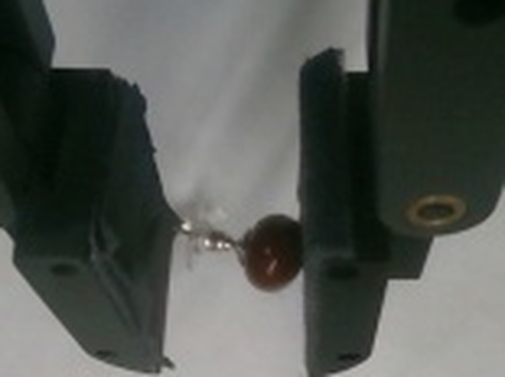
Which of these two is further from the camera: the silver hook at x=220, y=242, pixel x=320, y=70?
the silver hook at x=220, y=242
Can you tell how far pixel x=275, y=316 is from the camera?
150 mm
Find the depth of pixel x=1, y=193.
78 mm
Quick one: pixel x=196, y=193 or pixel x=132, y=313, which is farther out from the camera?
pixel x=196, y=193
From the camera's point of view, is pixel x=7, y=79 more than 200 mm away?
no
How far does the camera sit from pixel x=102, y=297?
91 mm
